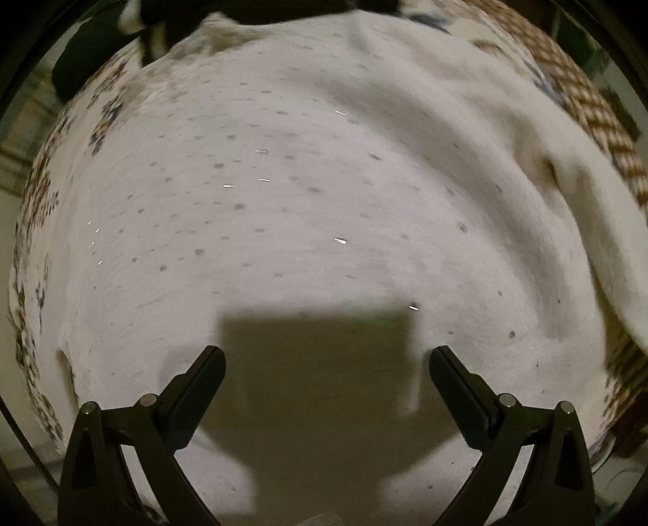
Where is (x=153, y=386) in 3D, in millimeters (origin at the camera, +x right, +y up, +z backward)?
(-116, -74, -123)

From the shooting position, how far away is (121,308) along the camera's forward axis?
131 mm

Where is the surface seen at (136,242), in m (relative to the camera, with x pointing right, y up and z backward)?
(-0.137, 0.023, -0.138)

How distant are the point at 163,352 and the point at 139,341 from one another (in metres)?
0.024

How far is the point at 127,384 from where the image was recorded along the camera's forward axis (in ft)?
0.405

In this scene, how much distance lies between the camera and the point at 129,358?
0.126 metres

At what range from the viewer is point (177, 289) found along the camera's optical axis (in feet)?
0.431

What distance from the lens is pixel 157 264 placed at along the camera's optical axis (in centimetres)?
13.5

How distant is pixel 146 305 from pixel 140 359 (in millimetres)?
38

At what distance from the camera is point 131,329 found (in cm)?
12.9

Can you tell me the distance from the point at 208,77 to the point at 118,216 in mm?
145

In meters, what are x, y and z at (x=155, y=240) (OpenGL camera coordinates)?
(-0.116, 0.023, -0.138)

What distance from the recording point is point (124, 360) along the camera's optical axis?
0.412 feet

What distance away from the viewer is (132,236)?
139mm

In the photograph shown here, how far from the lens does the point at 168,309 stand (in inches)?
5.13
